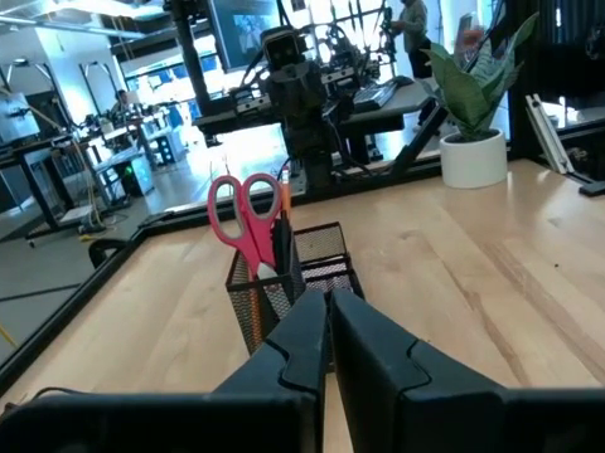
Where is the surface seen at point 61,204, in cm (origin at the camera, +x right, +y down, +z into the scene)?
(-258.5, -23.7, 424.2)

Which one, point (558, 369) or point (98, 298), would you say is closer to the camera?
point (558, 369)

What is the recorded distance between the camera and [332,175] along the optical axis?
757 millimetres

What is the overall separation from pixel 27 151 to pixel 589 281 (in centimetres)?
432.1

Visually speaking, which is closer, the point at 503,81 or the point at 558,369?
the point at 558,369

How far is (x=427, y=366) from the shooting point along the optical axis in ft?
0.210

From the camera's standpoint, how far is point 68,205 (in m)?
4.156

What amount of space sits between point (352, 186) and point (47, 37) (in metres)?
5.016

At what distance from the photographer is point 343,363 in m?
0.091

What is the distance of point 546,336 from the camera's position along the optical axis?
12.86 inches

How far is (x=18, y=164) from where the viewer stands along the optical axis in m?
3.605

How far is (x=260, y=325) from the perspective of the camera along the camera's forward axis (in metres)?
0.337

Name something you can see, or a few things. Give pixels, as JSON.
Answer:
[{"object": "organizer", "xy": [295, 283]}]

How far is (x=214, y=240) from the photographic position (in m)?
0.692

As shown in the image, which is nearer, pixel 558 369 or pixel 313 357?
pixel 313 357

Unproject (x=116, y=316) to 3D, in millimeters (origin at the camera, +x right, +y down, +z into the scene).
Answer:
(-243, 118, 520)

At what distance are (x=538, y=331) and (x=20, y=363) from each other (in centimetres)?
53.1

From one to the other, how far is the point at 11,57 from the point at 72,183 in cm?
171.0
